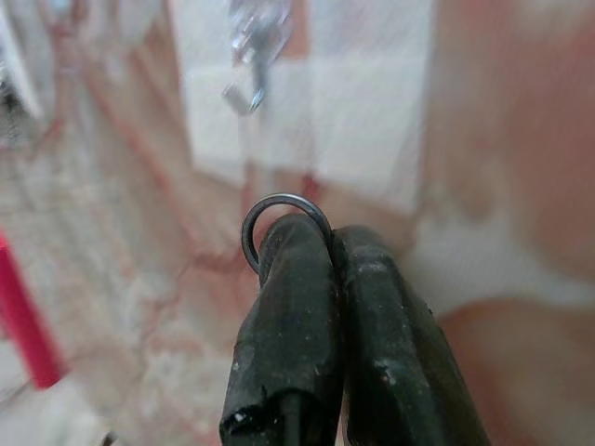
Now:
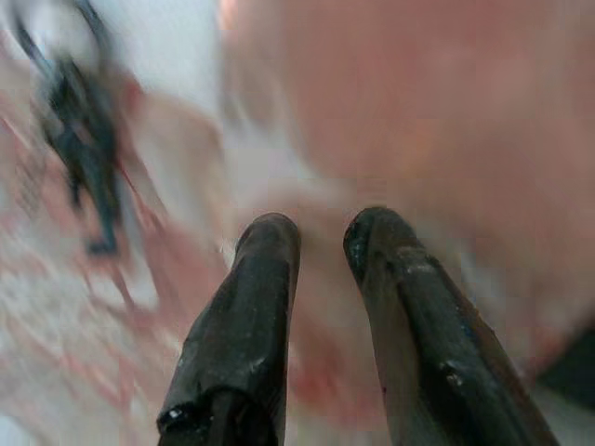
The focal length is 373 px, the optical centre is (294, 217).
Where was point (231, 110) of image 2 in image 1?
[432, 213]
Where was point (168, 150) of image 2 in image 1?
hidden
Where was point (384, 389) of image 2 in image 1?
on the gripper
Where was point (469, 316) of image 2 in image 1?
on the gripper
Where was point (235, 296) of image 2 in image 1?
on the gripper
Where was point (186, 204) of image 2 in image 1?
hidden
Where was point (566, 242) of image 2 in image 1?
out of view
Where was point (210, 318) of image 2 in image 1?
on the gripper
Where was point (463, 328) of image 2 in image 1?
on the gripper
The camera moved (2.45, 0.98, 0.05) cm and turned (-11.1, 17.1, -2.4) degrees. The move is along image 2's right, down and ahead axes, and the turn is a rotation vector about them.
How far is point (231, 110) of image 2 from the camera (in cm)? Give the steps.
Same point in image 1: (432, 213)
Lens distortion: small
Without the rotation = (432, 213) rotated by (11.1, -17.1, 2.4) degrees = (318, 145)
Shift in x = 318 - 231 = 87 px
Pixels from centre = 318 - 294 = 24 px
Depth = (focal length * move right - pixels from centre * move ahead) / shift = (373 * 2.45 - 24 * 0.05) / 87 = (913.85 - 1.2) / 87 = 912.65 / 87 = 10.5 cm
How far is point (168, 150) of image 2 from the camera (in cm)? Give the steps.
Same point in image 1: hidden, so can't triangulate
Depth ≈ 12.3 cm
